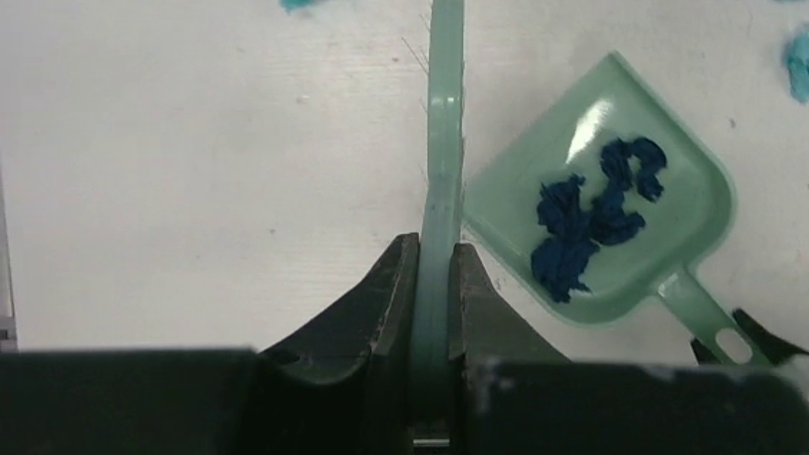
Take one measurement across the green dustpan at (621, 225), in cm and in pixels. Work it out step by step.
Physical size ≈ 19.6 cm
Endpoints: (530, 127), (747, 361)
Apparent size = sqrt((747 - 530)^2 + (361 - 127)^2) = 319 px
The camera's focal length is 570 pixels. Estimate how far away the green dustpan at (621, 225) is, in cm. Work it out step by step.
Depth = focal length * physical size / apparent size = 570 * 19.6 / 319 = 35.0 cm
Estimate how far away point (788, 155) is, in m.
0.40
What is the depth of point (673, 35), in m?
0.39
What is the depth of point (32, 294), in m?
0.42
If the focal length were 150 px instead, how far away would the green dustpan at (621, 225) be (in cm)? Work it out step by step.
Depth = focal length * physical size / apparent size = 150 * 19.6 / 319 = 9.2 cm
